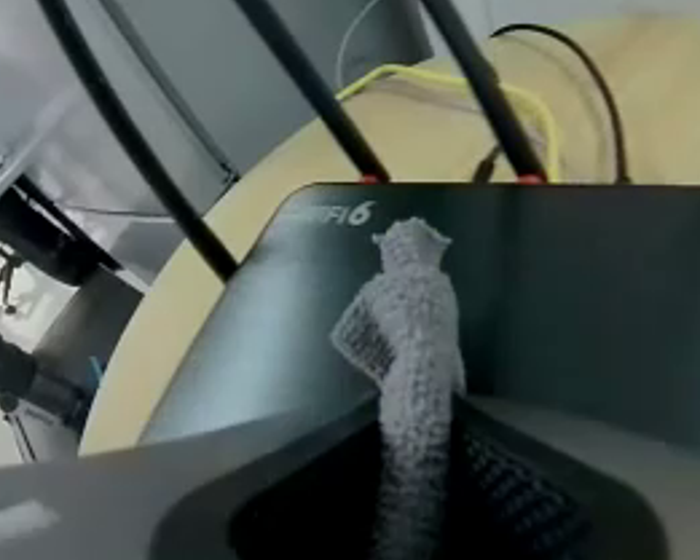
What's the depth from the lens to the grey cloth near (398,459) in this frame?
97 millimeters.
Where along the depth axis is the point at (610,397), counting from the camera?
96 millimeters.
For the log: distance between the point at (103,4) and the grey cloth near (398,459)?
373 millimeters.
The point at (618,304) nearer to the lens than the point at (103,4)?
Yes.
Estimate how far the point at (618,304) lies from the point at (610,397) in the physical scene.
29 millimeters.
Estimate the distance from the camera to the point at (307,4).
443 millimeters.
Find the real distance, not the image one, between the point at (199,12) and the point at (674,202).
408 millimeters.
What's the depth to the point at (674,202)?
112 millimeters.
